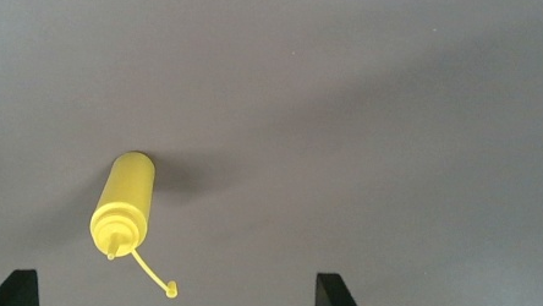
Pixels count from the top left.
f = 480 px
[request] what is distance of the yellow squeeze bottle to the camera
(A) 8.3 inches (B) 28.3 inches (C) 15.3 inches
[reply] (C) 15.3 inches
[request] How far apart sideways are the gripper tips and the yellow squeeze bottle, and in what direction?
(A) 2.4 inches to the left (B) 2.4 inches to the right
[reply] (A) 2.4 inches to the left
